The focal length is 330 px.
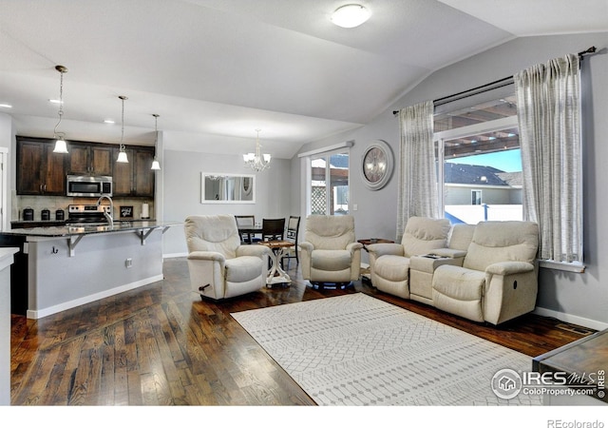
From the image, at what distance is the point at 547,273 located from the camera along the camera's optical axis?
131 inches

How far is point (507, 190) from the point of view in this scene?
3918 millimetres

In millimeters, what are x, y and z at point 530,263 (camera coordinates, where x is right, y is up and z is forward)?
(2188, -482, 3154)

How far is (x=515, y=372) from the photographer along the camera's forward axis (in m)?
2.16

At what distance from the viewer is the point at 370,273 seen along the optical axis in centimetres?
456

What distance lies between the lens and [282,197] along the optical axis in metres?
8.46

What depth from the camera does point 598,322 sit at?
298 cm

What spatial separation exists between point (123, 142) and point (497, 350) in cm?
706

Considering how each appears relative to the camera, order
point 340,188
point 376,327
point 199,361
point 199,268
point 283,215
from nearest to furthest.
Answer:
1. point 199,361
2. point 376,327
3. point 199,268
4. point 340,188
5. point 283,215

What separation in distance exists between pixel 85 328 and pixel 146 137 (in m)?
4.53

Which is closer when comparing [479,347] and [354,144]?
[479,347]

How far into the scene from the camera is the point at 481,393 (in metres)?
1.91

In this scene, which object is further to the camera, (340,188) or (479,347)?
(340,188)

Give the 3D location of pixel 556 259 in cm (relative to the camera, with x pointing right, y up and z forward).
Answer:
(242, -43, 313)

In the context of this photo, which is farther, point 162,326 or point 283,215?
point 283,215

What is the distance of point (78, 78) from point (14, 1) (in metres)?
1.12

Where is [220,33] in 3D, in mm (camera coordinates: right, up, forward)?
(-846, 1832, 3324)

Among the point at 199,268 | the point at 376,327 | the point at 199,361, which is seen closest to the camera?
the point at 199,361

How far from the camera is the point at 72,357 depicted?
2375 mm

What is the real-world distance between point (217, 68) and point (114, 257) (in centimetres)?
264

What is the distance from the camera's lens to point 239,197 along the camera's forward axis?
789 cm

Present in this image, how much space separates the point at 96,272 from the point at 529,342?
4448 mm

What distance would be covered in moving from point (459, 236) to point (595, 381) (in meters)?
3.17
